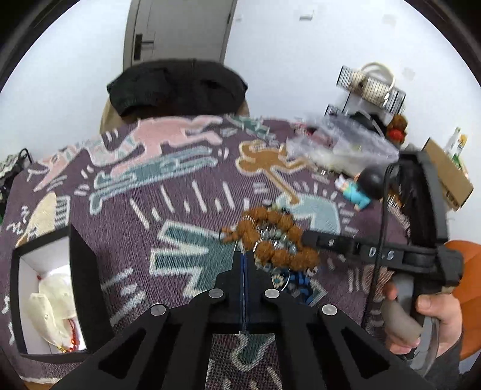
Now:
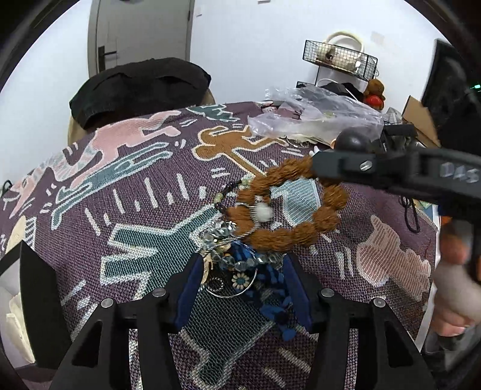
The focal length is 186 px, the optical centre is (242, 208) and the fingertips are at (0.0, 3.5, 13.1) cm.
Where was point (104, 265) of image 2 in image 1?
[154, 257]
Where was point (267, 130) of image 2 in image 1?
[301, 155]
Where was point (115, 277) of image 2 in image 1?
[166, 270]
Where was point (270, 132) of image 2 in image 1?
[304, 157]
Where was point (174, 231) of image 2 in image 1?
[223, 235]
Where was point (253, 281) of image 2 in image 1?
[289, 283]
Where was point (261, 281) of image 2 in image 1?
[294, 284]
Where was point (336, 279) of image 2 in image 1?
[346, 291]
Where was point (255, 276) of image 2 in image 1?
[291, 279]
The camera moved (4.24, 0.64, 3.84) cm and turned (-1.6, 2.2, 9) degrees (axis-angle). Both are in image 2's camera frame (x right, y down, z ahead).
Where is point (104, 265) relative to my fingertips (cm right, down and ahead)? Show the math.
In image 1: (154, 257)
Lens distortion: too large to triangulate
Estimated depth: about 13.7 cm
Right of the camera: about -13.4 cm
Down from the camera: about 5.5 cm
From the fingertips = (right, down, depth) - fingertips = (-13.4, 5.5, 13.7) - (0.0, 3.5, 13.1) = (-13.4, 2.0, 0.6) cm
Is that point where the fingertips would close? no
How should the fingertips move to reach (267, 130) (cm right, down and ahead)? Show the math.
In image 1: (301, 155)
Lens distortion: too large to triangulate
Estimated depth: about 29.5 cm
Right of the camera: about 4.3 cm
Down from the camera: about -13.3 cm
From the fingertips = (right, down, depth) - fingertips = (4.3, -13.3, 29.5) - (0.0, 3.5, 13.1) = (4.3, -16.8, 16.4) cm
Is that point where the fingertips would close? no
